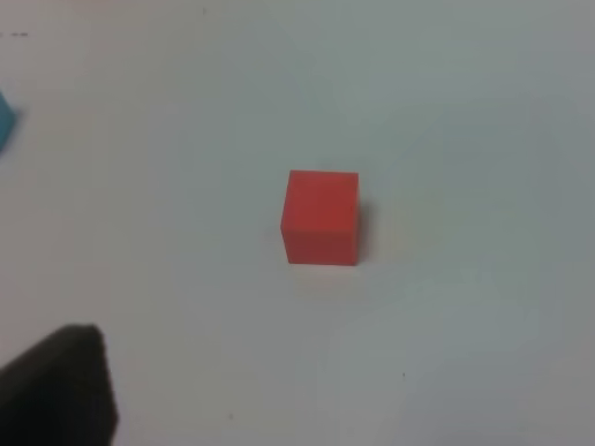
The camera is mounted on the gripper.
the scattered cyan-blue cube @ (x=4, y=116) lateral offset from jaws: left: 23.3cm
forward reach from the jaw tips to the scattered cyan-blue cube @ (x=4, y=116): 35.2cm
